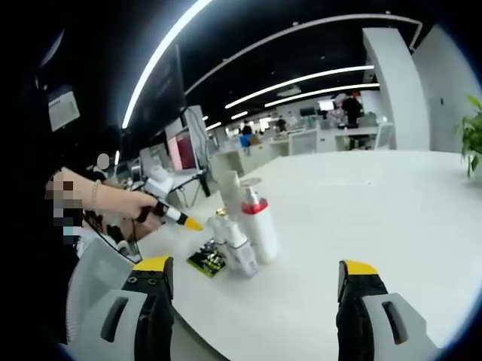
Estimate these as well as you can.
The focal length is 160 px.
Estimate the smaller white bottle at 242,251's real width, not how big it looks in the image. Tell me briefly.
Looks like 0.035m.
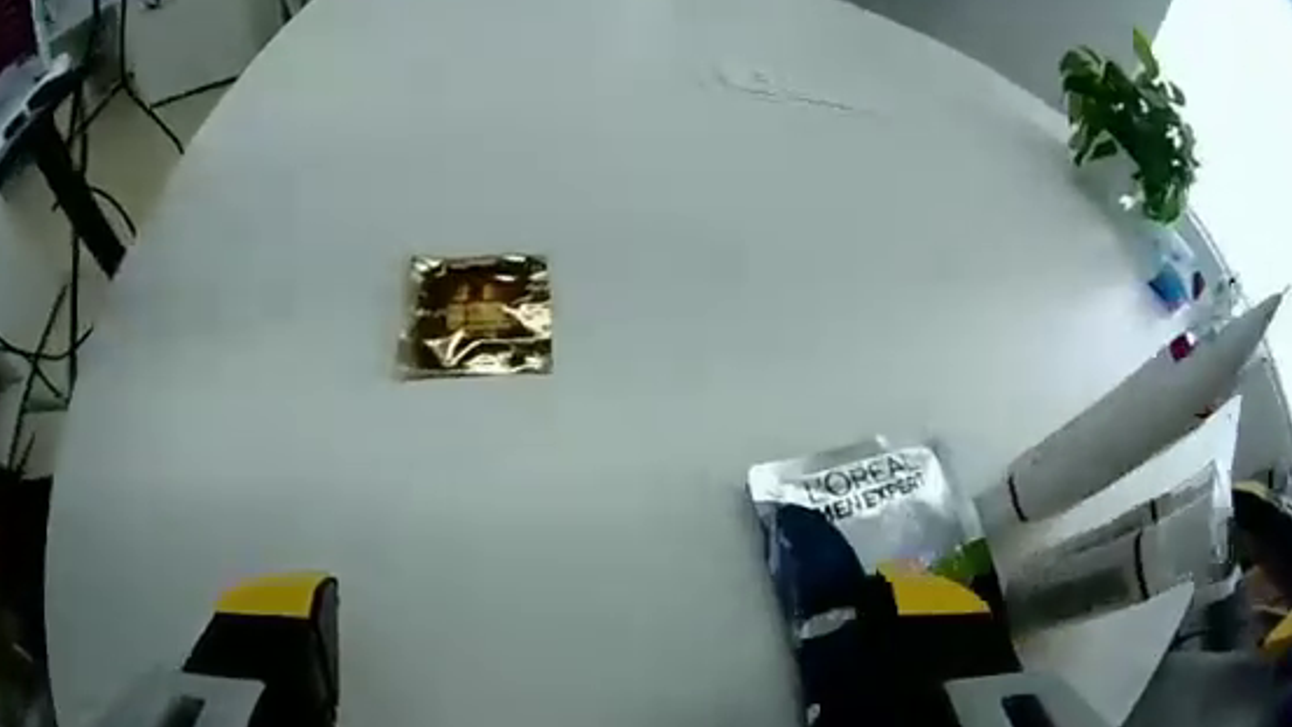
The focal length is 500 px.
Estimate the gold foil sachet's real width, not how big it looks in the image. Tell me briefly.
Looks like 0.061m.
